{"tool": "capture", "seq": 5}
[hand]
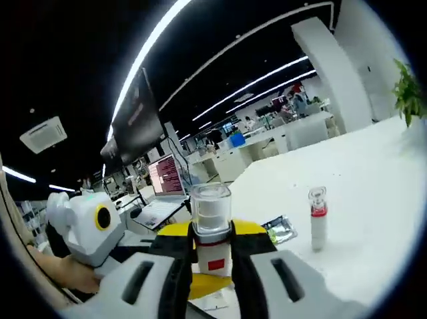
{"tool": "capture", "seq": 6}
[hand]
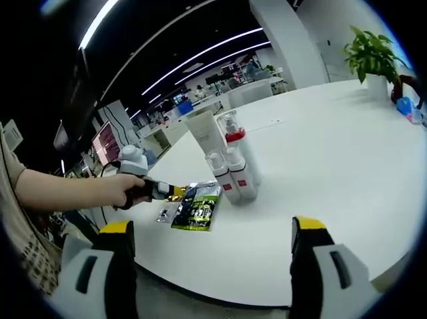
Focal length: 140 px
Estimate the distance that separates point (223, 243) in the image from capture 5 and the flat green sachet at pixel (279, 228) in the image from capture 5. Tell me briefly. Around 37.8 centimetres, point to point.
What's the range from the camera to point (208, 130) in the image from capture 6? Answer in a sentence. I'd say 26.6 centimetres.
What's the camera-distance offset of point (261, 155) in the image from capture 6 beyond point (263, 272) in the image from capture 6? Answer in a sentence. Point (261, 155) in the image from capture 6 is farther by 25.3 centimetres.
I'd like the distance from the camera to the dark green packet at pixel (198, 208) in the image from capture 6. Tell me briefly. Looks like 32.0 centimetres.
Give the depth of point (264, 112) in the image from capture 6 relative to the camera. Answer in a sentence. Point (264, 112) in the image from capture 6 sits about 70.1 centimetres away.
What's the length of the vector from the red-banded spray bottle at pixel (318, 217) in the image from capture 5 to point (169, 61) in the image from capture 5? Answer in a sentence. I'd say 280.0 centimetres.
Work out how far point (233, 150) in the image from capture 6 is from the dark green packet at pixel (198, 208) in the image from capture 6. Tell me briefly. 17.2 centimetres or so.
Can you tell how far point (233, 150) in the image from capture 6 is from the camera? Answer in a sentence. I'd estimate 23.3 centimetres.
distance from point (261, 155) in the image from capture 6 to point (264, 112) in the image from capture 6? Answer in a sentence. I'd say 42.0 centimetres.
